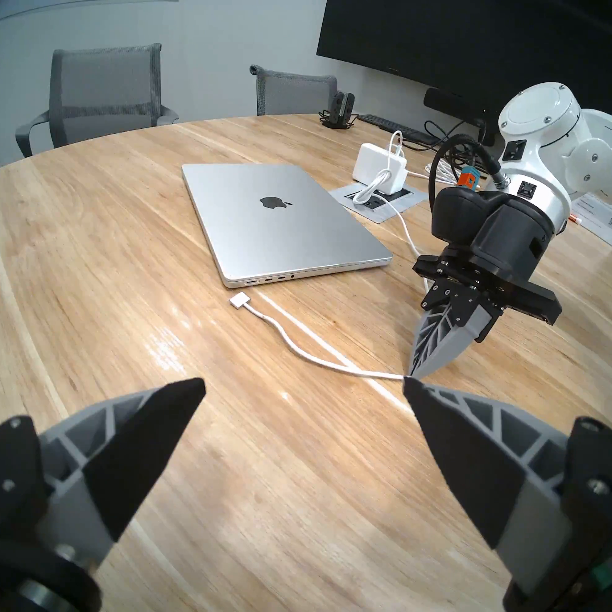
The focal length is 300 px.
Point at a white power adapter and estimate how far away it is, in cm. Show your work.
Location: (374, 160)
Opposite edges: (356, 161), (405, 178)
Apparent size = sqrt((405 - 356)^2 + (178 - 161)^2) = 52 px
Real size ≈ 10.3 cm
Distance = focal length * real size / apparent size = 300 * 10.3 / 52 = 59.4 cm
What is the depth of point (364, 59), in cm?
108.9
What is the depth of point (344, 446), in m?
0.213
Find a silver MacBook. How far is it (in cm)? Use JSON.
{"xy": [272, 226], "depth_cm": 38.4}
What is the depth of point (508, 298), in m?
0.226
